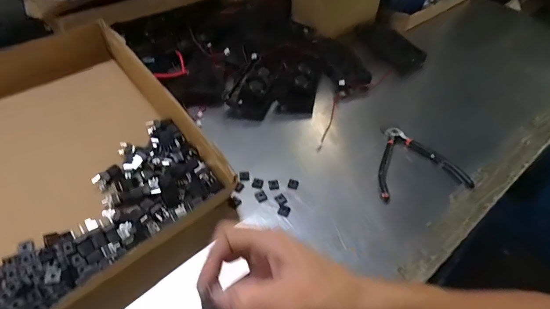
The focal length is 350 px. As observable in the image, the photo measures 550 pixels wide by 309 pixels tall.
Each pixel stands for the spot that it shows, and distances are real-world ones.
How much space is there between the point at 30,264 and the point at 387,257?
0.381m

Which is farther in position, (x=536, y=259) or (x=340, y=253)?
(x=536, y=259)

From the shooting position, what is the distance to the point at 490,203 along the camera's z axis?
45.0 cm

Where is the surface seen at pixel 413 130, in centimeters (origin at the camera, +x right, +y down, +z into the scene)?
(29.9, -5.2, 74.5)

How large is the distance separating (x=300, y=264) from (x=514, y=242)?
114.5 centimetres

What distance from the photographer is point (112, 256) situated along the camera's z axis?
0.364 metres

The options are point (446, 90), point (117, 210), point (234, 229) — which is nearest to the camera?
point (234, 229)

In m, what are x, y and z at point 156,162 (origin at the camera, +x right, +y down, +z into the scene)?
(-0.143, 0.009, 0.417)

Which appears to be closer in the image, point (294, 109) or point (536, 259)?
point (294, 109)

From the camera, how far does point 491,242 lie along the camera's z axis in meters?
1.118

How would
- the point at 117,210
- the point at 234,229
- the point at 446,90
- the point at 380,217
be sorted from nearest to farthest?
the point at 234,229
the point at 117,210
the point at 380,217
the point at 446,90

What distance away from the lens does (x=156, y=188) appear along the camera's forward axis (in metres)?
0.400

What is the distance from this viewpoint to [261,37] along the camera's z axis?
0.641m

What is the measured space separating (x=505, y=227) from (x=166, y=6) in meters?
1.157

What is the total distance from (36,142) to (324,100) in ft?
1.677

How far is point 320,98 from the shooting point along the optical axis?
595 millimetres

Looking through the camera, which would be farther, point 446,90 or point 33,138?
point 446,90

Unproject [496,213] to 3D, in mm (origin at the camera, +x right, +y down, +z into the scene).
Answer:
(713, 189, 1113)

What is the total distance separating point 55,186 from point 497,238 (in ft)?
4.088

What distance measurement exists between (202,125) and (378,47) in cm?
43.2

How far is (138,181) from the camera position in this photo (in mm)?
413

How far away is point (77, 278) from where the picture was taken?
350 millimetres

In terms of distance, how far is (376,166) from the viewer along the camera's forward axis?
48.5 cm
